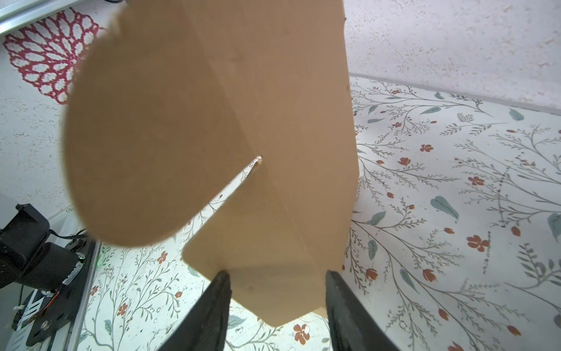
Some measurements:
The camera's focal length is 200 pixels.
For alignment with the tan-brown cardboard paper box at 211,83, would you move the gripper left or right?
Left.

Give the vertical distance between the gripper's pointing direction and the tan-brown cardboard paper box at 211,83 in the hand-mounted camera view. No need to be exact.
Up 84 millimetres.

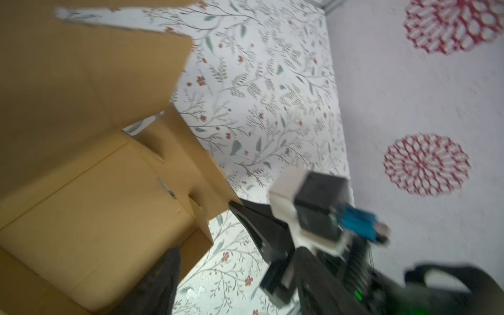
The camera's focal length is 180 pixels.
For alignment with the box at 107,197, would you move the gripper left or right?
Left.

